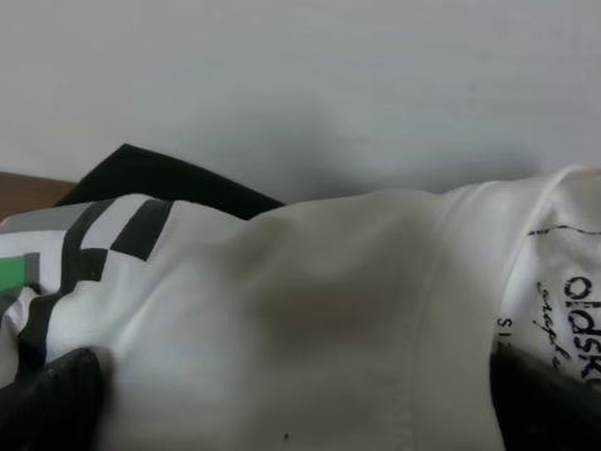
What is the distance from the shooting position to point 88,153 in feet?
0.802

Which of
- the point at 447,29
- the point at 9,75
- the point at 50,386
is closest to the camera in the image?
the point at 50,386

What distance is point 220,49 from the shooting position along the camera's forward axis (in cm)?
17.6

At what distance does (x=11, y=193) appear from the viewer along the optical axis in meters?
0.260

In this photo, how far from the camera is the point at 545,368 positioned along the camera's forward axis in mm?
79

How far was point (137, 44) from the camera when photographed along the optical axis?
0.181 meters

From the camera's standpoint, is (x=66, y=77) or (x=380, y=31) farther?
(x=66, y=77)

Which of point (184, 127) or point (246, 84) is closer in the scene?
point (246, 84)

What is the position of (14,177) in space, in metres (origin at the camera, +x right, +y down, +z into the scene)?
(-0.193, -0.032, 0.269)

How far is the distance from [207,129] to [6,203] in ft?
0.488

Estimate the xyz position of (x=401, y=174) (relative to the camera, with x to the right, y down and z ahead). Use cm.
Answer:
(5.3, -2.7, 21.4)

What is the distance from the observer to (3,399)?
67 mm

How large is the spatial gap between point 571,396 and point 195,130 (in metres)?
0.195

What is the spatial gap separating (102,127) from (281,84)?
11.0 cm

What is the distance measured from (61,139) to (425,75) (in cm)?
20.7

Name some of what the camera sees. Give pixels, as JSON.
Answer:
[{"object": "label", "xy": [592, 331]}]

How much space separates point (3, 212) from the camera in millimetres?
250

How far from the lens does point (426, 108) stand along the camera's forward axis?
181 mm
